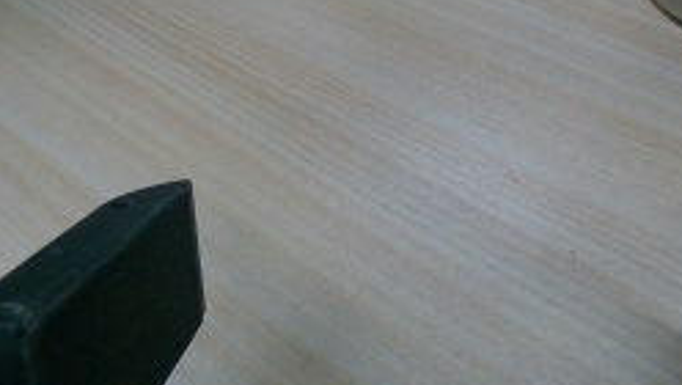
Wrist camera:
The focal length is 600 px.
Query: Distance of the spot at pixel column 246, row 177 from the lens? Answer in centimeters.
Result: I'd say 13.7 cm.
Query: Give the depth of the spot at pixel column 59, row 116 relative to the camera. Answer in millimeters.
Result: Around 158 mm.
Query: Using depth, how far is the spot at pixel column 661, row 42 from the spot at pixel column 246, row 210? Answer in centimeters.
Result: Approximately 10.7 cm.
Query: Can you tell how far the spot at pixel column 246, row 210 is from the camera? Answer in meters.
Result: It's about 0.133 m away.
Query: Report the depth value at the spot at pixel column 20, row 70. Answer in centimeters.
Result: Approximately 17.0 cm.
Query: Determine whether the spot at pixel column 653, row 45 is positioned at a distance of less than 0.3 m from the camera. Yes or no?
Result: Yes
